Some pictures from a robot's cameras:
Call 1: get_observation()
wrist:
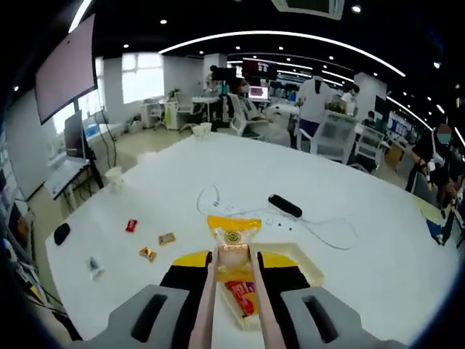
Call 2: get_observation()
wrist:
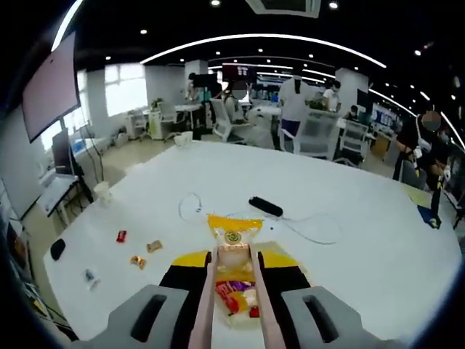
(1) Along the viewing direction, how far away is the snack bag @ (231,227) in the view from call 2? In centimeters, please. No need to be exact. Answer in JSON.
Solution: {"result_cm": 14}
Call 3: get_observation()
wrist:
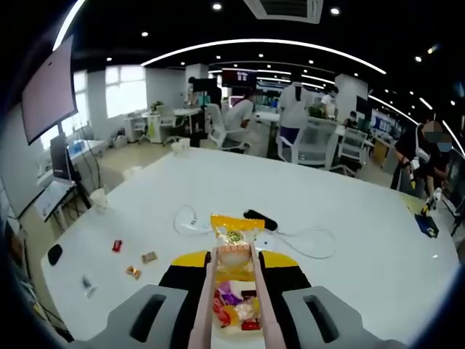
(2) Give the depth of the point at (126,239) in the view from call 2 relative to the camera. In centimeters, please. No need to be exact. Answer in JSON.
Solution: {"result_cm": 36}
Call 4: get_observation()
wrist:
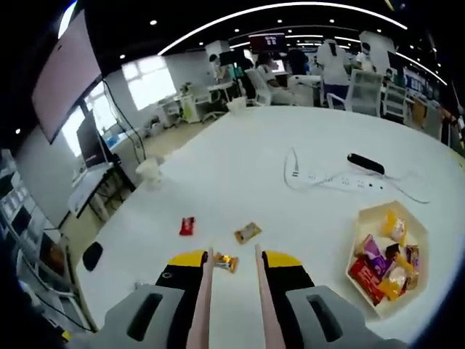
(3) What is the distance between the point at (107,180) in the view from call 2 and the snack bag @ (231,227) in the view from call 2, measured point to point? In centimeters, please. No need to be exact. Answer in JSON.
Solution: {"result_cm": 290}
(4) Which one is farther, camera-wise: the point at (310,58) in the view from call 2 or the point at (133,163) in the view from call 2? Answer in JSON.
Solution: {"result": "point at (310,58) in the view from call 2"}
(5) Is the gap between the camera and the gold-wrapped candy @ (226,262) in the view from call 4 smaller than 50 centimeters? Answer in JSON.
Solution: {"result": true}
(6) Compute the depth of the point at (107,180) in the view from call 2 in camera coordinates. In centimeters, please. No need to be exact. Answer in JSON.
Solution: {"result_cm": 202}
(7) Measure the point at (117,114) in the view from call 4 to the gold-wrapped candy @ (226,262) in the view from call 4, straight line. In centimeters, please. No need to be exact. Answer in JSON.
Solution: {"result_cm": 488}
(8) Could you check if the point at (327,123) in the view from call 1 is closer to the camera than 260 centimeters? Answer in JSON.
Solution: {"result": true}
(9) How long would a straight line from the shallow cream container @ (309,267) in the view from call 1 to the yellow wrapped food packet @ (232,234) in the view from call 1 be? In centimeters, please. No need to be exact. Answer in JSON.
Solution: {"result_cm": 26}
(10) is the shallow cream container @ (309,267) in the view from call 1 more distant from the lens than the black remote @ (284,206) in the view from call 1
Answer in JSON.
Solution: {"result": false}
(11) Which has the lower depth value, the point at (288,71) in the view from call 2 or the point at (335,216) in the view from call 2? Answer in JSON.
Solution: {"result": "point at (335,216) in the view from call 2"}
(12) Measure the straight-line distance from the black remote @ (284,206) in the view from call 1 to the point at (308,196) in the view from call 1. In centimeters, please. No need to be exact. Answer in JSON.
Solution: {"result_cm": 13}
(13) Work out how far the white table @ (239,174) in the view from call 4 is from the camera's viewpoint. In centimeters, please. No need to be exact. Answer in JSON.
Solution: {"result_cm": 40}
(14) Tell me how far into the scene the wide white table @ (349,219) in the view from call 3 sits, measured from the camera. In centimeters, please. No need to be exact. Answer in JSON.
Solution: {"result_cm": 48}
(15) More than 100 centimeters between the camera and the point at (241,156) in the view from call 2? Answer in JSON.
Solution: {"result": false}
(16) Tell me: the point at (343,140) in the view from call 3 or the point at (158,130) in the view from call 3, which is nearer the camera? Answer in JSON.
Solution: {"result": "point at (343,140) in the view from call 3"}
